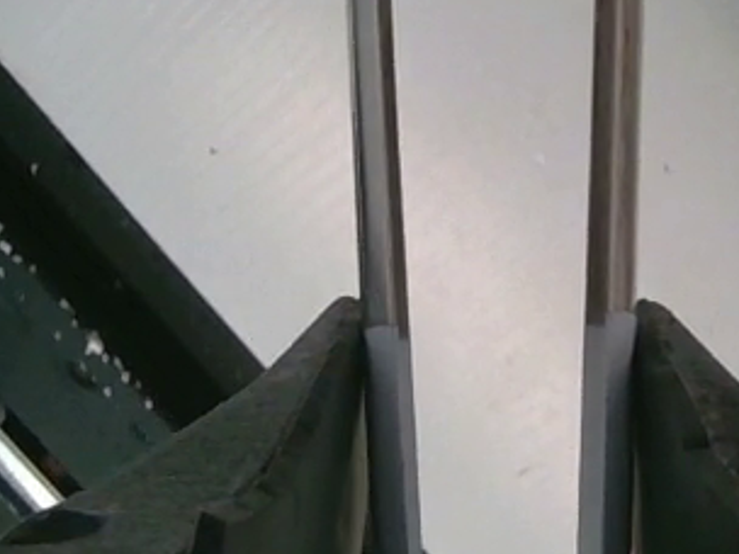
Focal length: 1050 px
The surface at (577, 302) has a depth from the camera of 265 mm.
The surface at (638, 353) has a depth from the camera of 118 mm.
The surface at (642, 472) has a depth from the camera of 86 mm.
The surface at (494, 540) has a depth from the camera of 295 mm.
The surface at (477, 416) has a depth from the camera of 284 mm.
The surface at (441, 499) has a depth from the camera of 296 mm.
